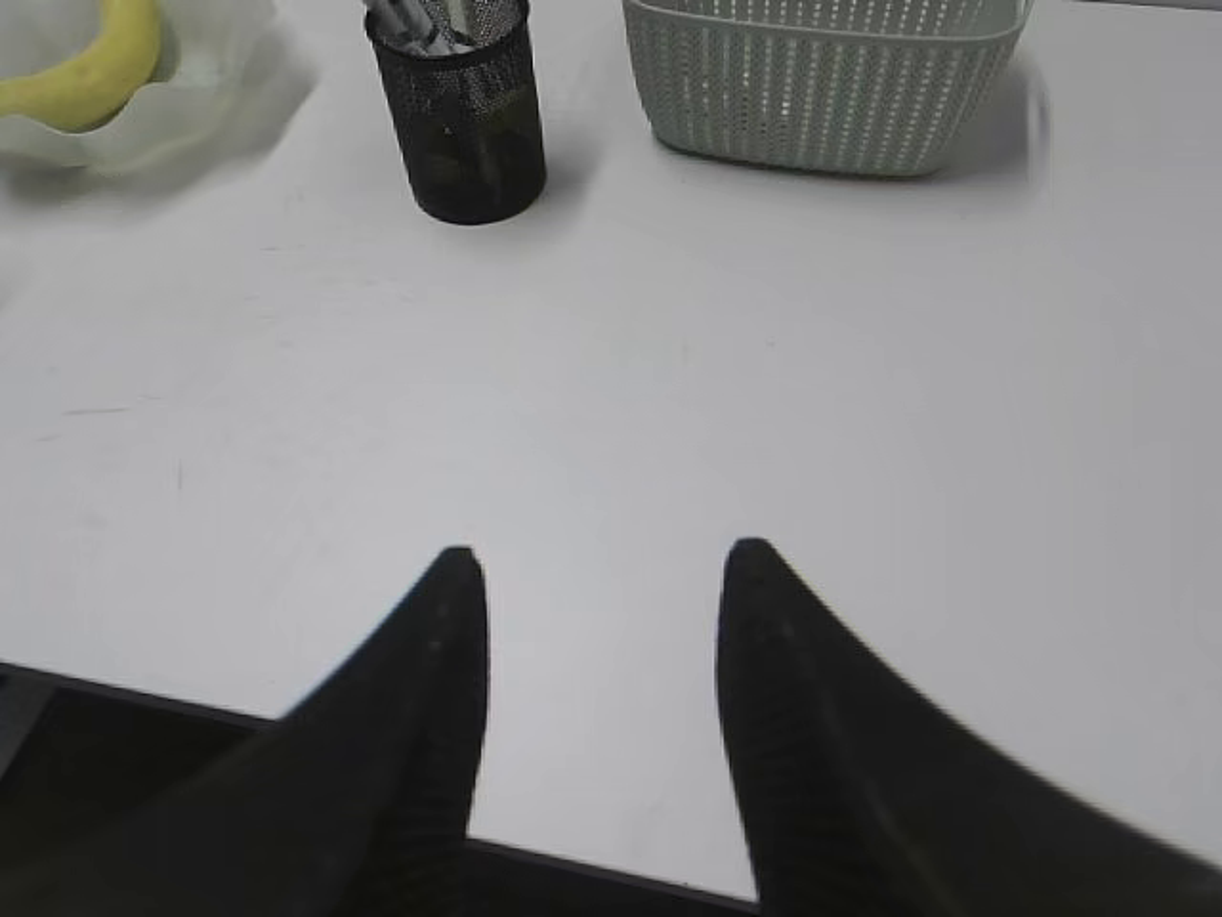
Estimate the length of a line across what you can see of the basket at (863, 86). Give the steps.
Physical span ≈ 17.4 cm
Opposite edges: (638, 87), (988, 87)
Span in pixels = 988 - 638 = 350 px
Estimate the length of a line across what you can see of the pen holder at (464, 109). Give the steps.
Physical span ≈ 7.1 cm
Opposite edges: (394, 118), (537, 103)
Span in pixels = √((537 - 394)² + (118 - 103)²) = 144 px
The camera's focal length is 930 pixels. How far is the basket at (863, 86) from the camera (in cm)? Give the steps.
Depth = focal length × physical span / span in pixels = 930 × 17.4 / 350 = 46.2 cm
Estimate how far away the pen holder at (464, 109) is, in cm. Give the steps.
Depth = focal length × physical span / span in pixels = 930 × 7.1 / 144 = 45.9 cm
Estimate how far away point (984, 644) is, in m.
0.340
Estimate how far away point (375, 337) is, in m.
0.452
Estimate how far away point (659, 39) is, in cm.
47.3
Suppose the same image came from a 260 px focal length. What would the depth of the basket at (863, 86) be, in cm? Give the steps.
Depth = focal length × physical span / span in pixels = 260 × 17.4 / 350 = 12.9 cm
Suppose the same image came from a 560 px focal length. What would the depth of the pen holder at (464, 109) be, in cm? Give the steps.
Depth = focal length × physical span / span in pixels = 560 × 7.1 / 144 = 27.6 cm
